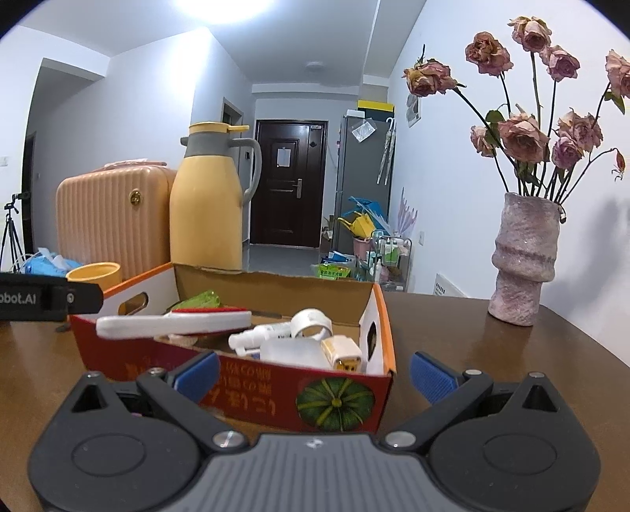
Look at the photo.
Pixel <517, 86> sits 24.6 inches from the camera.
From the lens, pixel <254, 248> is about 180.7 inches away.
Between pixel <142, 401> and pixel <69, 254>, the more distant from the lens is pixel <69, 254>.
